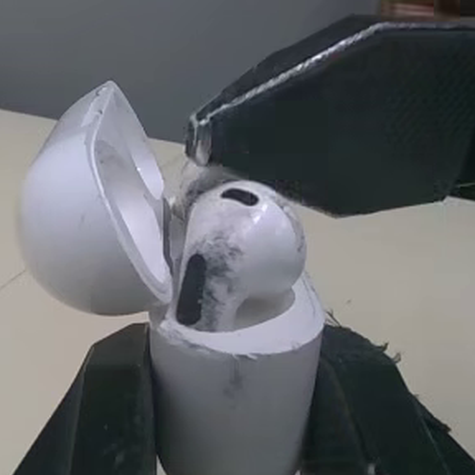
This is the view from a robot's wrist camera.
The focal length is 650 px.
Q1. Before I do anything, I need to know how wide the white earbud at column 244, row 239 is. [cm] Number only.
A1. 1.3

